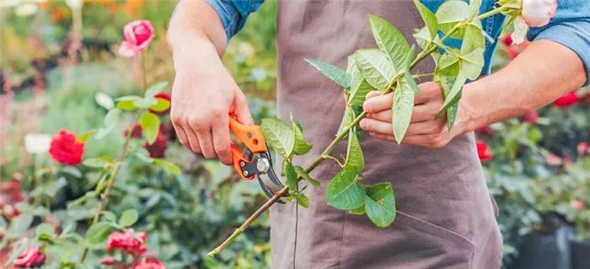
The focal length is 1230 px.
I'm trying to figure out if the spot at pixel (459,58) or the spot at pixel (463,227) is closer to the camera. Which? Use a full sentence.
Depth-wise, of the spot at pixel (459,58) and the spot at pixel (463,227), the nearer is the spot at pixel (459,58).

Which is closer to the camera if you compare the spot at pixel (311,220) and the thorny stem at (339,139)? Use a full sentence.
Between the spot at pixel (311,220) and the thorny stem at (339,139), the one closer to the camera is the thorny stem at (339,139).

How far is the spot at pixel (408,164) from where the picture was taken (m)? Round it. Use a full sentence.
The camera sees the spot at pixel (408,164) at a depth of 1.5 m.

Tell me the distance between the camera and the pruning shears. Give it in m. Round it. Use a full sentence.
Relative to the camera, the pruning shears sit at a depth of 1.4 m.

